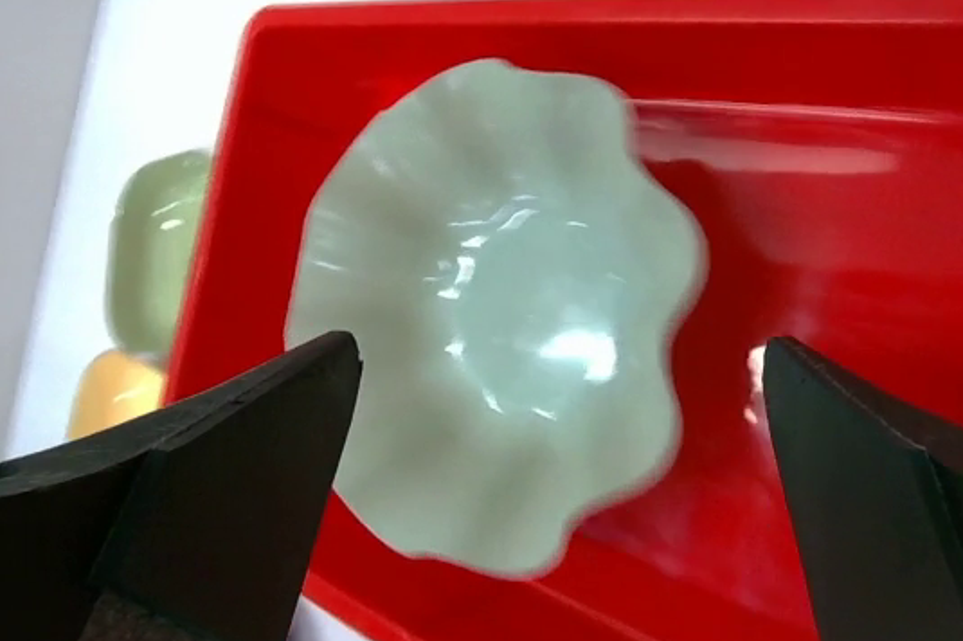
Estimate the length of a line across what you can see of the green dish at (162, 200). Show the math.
Real size ~ 14.7 cm
Edge pixels: (129, 351), (170, 157)
Apparent size = sqrt((170 - 129)**2 + (351 - 157)**2) = 198 px
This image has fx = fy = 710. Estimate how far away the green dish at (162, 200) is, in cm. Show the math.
Depth = focal length * real size / apparent size = 710 * 14.7 / 198 = 52.7 cm
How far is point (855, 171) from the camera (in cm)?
30.4
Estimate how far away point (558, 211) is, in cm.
34.7
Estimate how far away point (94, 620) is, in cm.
7.1
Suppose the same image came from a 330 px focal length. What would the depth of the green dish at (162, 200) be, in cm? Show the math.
Depth = focal length * real size / apparent size = 330 * 14.7 / 198 = 24.5 cm
